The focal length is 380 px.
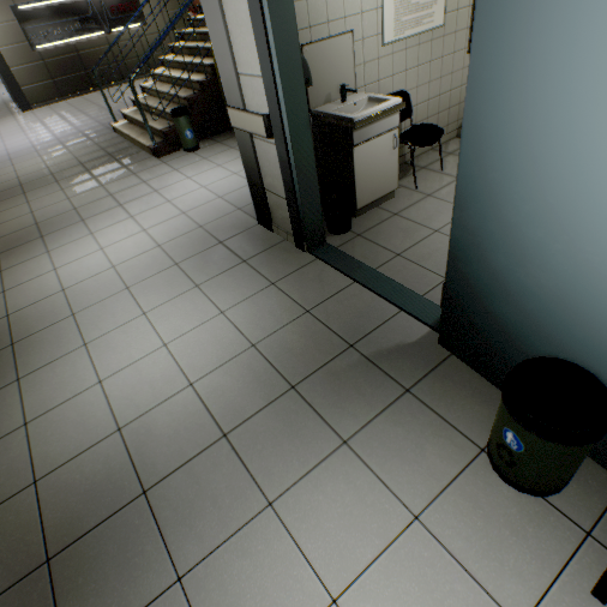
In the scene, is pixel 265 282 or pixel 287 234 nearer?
pixel 265 282

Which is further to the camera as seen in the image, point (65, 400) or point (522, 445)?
point (65, 400)

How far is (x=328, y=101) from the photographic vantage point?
370 centimetres

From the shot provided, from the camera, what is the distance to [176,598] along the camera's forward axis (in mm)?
1705

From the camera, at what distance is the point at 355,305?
2.94 meters

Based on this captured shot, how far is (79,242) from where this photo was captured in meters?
4.45

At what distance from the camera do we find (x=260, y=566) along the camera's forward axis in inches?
68.7

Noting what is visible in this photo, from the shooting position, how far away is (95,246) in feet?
14.2

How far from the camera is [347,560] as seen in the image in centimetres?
171

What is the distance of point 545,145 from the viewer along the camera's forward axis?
1.37m

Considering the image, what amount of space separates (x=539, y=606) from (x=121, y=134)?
895 cm

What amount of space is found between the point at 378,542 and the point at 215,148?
20.0ft

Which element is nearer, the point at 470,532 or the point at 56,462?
the point at 470,532

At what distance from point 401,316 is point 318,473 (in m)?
1.27

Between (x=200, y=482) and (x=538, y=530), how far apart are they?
5.33 feet

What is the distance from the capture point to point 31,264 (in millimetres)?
4230

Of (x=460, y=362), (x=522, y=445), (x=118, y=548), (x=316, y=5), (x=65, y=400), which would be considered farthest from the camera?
(x=316, y=5)

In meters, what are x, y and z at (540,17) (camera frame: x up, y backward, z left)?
(0.90, -1.20, -0.75)

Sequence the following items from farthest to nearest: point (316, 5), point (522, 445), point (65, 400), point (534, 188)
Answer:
1. point (316, 5)
2. point (65, 400)
3. point (522, 445)
4. point (534, 188)

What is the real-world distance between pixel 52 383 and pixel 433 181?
4.08 meters

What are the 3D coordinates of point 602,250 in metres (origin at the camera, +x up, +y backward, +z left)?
(0.19, -1.36, -1.06)

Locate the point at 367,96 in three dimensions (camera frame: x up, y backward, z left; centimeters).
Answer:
(199, -367, -62)

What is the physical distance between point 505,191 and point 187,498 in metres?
2.12
